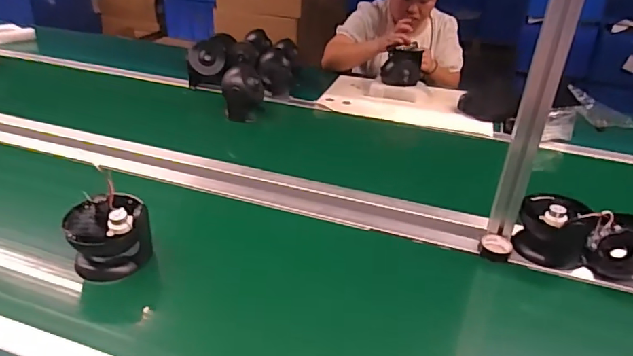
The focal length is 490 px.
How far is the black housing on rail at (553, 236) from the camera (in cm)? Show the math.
Opposite edges: (522, 201), (594, 225)
Actual size ≈ 13.4 cm
Apparent size = √((594 − 522)² + (225 − 201)²) = 76 px
Depth = focal length × actual size ÷ apparent size = 490 × 13.4 ÷ 76 = 86.4 cm
